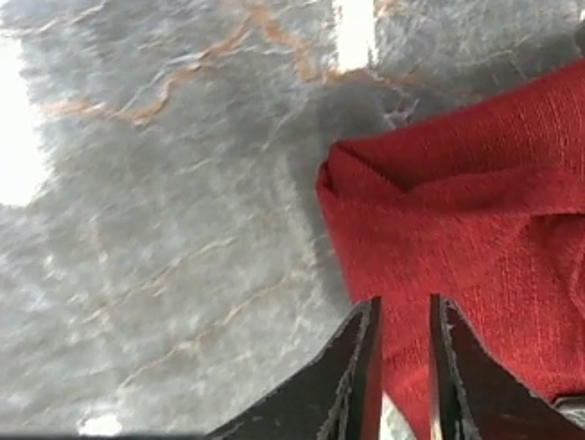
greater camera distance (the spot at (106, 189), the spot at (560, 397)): the spot at (560, 397)
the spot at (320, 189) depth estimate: 0.179 m
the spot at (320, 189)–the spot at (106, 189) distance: 0.052 m
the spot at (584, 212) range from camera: 0.174 m
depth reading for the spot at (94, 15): 0.163 m
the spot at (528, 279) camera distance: 0.183 m
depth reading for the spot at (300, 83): 0.177 m
